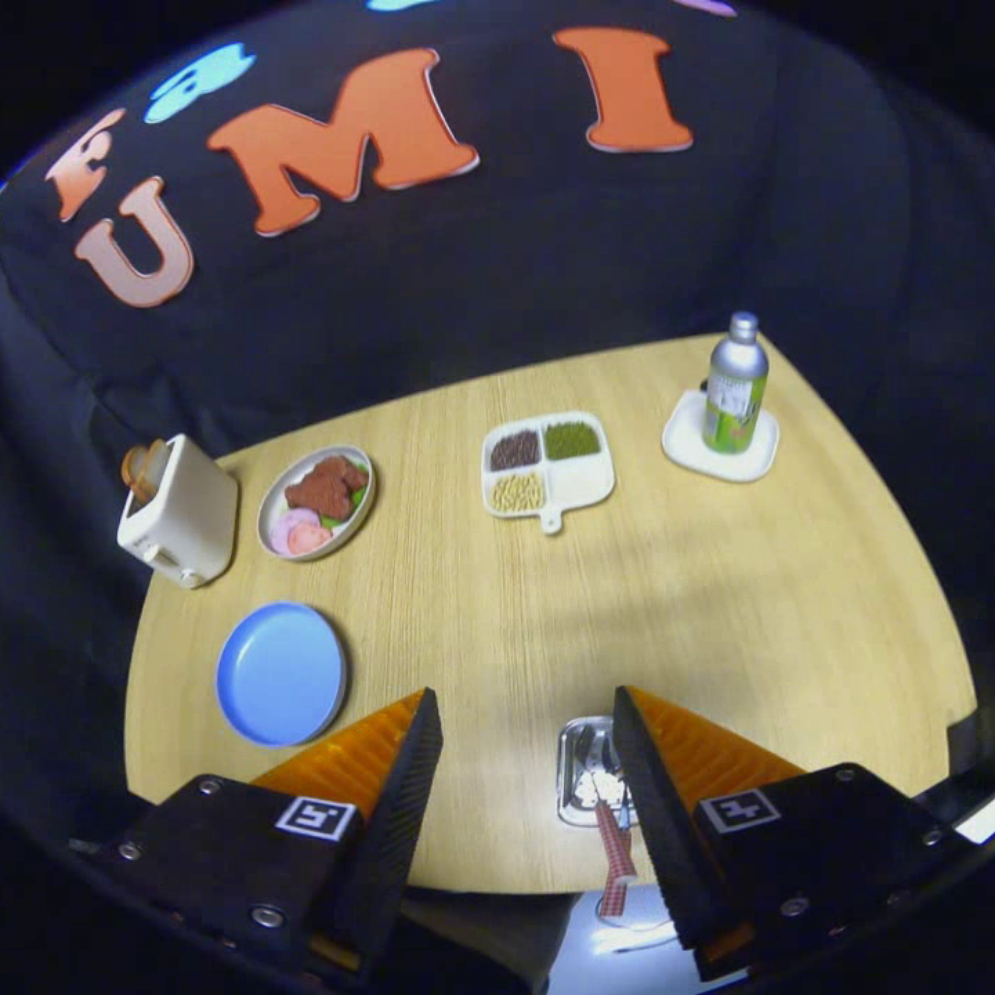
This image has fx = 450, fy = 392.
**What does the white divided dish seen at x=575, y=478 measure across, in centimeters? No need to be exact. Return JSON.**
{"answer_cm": 16}

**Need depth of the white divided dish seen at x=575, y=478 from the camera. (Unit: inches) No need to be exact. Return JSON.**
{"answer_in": 20}

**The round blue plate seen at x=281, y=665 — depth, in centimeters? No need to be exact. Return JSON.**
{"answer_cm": 45}

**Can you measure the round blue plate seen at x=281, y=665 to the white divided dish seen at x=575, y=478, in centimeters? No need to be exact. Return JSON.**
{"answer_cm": 43}

